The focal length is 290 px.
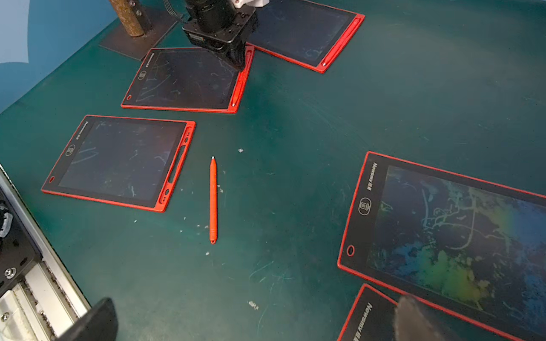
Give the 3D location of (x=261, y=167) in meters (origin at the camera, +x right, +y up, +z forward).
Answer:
(-0.018, 0.006, 0.400)

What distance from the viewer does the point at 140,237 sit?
373 mm

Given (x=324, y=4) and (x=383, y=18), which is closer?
(x=383, y=18)

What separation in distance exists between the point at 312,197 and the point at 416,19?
356 millimetres

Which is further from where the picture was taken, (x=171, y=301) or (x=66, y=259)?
(x=66, y=259)

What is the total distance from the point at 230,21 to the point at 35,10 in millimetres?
442

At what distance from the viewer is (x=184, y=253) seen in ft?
1.17

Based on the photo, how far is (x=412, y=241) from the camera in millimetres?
333

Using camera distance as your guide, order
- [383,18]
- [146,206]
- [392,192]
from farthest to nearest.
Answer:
[383,18] → [146,206] → [392,192]

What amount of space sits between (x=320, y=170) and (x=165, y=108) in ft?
0.93

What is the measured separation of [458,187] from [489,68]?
195 mm

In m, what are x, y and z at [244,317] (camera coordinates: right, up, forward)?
(-0.032, -0.148, 0.317)

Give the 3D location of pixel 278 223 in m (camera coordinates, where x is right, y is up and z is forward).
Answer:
(0.006, -0.060, 0.360)

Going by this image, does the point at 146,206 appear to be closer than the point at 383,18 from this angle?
Yes

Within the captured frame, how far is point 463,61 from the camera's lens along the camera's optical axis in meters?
0.44

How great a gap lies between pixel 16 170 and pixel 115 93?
206 mm

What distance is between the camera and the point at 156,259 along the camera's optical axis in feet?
1.17

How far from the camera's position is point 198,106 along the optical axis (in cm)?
46.8

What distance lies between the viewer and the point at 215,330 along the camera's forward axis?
31.4 cm

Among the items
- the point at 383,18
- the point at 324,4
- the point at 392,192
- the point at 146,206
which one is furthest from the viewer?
the point at 324,4

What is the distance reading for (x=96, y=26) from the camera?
0.61 meters

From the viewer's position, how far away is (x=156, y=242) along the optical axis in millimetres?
367

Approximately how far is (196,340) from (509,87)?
1.629 feet
